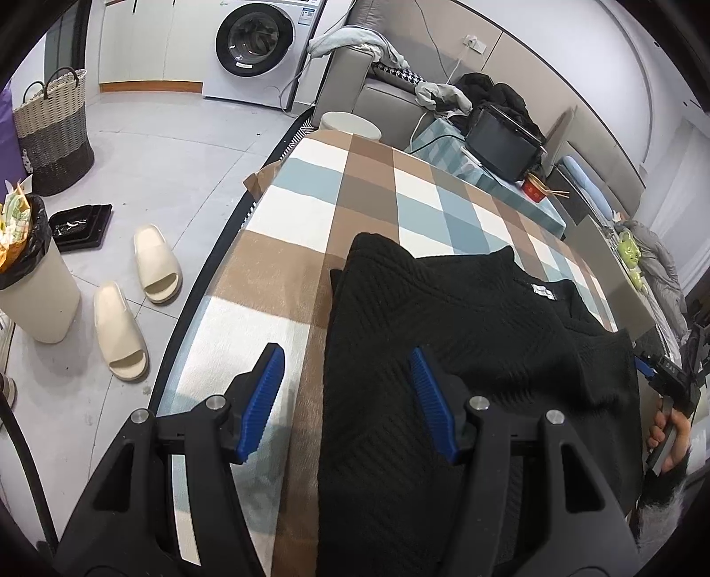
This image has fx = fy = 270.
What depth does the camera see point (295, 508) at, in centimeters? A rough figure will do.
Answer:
12 centimeters
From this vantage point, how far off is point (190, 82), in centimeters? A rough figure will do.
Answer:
144 centimeters
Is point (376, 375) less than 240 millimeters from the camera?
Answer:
Yes
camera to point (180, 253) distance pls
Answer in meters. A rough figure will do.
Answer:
0.78 meters
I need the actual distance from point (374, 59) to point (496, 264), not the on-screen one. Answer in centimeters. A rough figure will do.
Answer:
147 centimeters
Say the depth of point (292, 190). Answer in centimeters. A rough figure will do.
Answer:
28 centimeters
